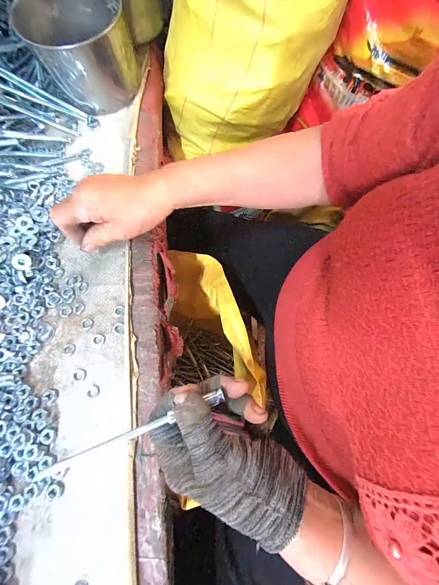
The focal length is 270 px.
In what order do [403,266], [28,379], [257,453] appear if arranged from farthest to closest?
[28,379], [257,453], [403,266]

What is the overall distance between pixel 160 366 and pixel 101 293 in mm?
112

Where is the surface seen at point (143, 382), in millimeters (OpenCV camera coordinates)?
(-83, 100, 300)

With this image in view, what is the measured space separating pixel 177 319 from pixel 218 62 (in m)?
0.50

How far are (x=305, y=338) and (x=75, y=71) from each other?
0.45 m

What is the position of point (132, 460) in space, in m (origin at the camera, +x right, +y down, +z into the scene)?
(-0.087, 0.168, 0.274)

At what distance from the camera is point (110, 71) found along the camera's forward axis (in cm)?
36.6

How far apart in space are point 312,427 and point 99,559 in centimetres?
23.2

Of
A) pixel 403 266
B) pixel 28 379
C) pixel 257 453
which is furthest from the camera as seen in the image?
pixel 28 379

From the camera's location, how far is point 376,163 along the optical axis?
0.24m

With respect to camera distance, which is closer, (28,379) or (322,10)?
(28,379)

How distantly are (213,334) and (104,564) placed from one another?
0.46 m

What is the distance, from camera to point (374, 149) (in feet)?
0.78

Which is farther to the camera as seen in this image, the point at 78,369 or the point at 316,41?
the point at 316,41

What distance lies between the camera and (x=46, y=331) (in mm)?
313

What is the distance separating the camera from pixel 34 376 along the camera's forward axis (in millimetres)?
301

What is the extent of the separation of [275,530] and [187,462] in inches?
2.88

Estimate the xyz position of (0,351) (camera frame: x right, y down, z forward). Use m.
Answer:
(-0.234, 0.064, 0.296)

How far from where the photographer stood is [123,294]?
0.33 meters

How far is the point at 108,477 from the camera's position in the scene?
27.1cm

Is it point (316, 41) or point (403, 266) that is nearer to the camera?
point (403, 266)

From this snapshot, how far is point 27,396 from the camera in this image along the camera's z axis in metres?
0.29

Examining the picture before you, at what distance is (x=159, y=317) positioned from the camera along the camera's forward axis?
0.32 m
